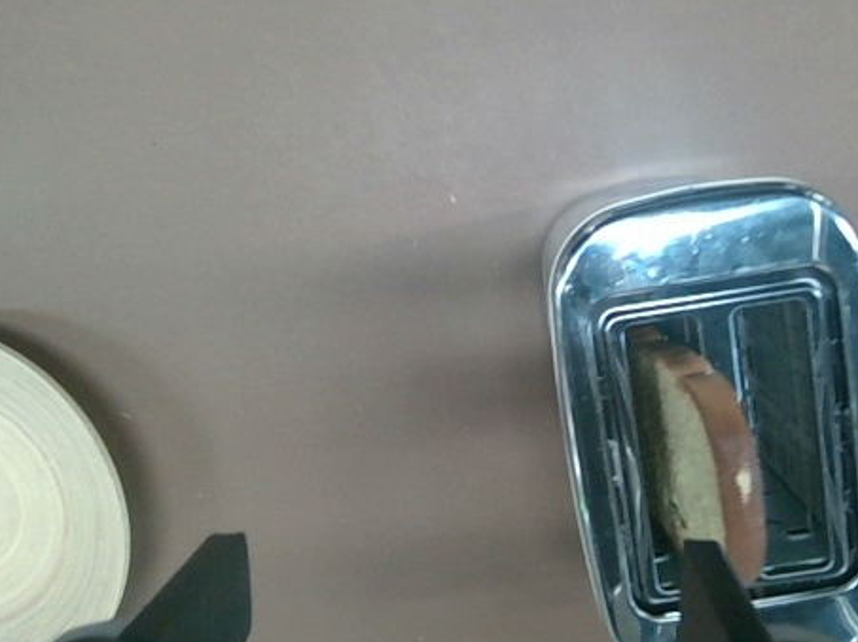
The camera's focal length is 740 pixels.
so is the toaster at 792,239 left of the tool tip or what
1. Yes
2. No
2

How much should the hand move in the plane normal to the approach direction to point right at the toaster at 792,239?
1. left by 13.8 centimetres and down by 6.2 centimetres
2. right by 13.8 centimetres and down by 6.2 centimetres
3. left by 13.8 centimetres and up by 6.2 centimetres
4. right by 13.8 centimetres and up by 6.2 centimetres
4

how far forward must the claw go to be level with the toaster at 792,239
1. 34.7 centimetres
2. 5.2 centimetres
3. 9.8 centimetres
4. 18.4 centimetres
4

